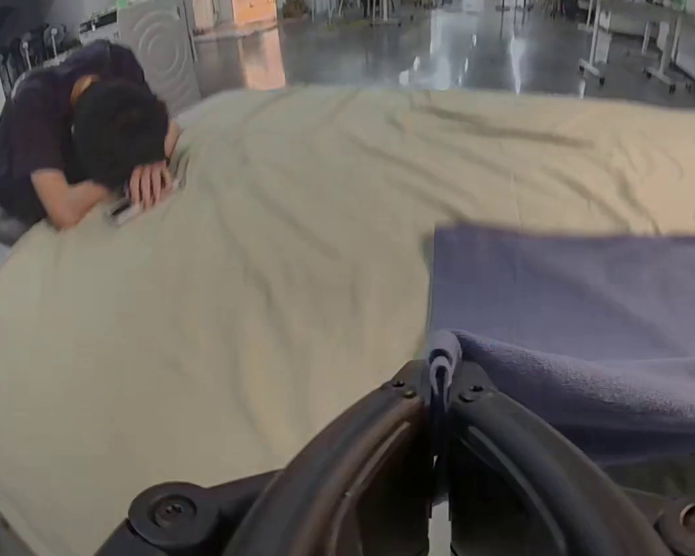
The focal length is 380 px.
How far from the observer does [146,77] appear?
6.621 ft

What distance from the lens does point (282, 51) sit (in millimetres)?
3919

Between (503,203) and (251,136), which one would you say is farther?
(251,136)

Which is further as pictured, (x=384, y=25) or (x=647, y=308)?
(x=384, y=25)

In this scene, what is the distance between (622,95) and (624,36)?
3.140m

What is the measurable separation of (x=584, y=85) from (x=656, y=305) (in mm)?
2859

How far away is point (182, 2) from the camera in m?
1.988

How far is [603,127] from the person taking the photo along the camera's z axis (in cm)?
63.2

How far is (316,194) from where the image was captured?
56.5 cm

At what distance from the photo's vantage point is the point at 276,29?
5.170m

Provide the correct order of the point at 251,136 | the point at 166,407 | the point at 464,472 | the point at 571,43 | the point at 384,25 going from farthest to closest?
the point at 384,25
the point at 571,43
the point at 251,136
the point at 166,407
the point at 464,472

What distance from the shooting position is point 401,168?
1.933 feet

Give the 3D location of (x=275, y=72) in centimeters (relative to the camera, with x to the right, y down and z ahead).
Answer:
(-78.5, -187.9, 325.3)

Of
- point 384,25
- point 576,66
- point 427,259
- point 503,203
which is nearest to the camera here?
point 427,259

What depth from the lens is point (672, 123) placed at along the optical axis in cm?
62.6

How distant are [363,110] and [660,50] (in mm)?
4871

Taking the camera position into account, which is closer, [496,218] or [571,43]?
[496,218]

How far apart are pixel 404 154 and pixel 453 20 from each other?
530.2 cm

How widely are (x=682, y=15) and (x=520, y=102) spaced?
3131 millimetres

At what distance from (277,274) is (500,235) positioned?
276mm

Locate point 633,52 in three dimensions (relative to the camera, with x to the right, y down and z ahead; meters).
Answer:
(3.308, -2.632, 2.997)

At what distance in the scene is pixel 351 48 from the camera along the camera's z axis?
142.60 inches

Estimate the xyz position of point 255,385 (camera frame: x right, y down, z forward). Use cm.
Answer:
(-8.8, 10.1, 35.0)
